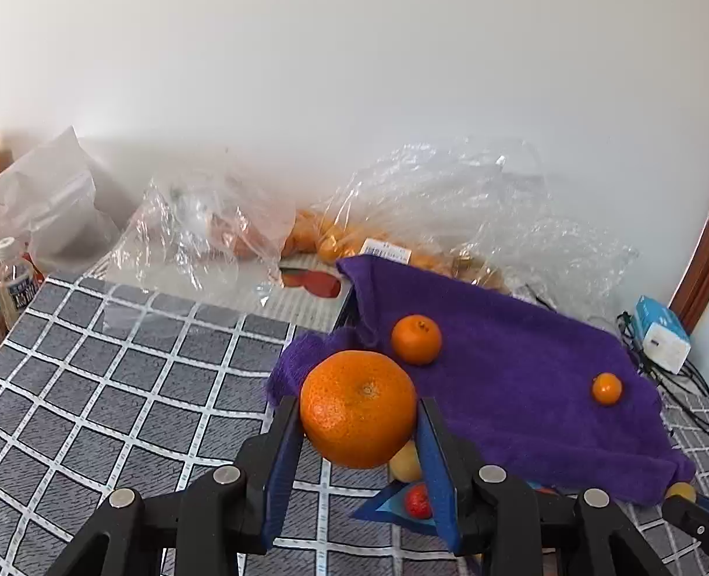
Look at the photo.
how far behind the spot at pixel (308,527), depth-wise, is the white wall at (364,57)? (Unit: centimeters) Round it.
24
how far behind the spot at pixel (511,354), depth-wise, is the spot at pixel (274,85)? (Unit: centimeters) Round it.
8
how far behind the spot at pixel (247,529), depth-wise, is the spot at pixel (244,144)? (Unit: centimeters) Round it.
40
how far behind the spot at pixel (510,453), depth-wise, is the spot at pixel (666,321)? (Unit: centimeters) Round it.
20
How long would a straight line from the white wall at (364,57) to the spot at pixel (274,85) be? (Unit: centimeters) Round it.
12
